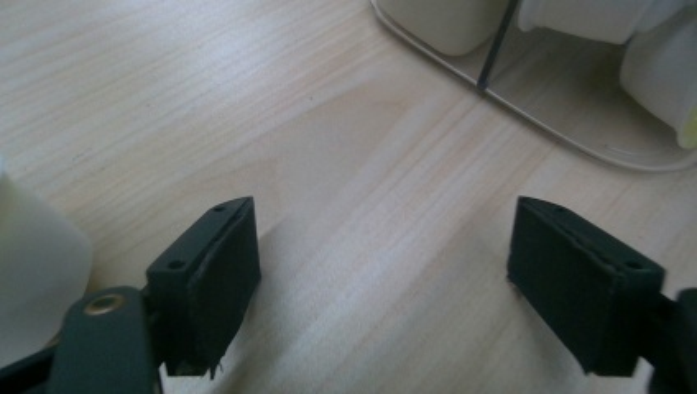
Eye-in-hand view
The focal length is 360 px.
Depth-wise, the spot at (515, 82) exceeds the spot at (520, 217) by 0.058 m.
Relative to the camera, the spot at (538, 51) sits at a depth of 0.155 m.
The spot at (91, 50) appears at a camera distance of 0.154 m.
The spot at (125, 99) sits 0.140 m from the camera.
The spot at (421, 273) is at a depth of 0.109 m.
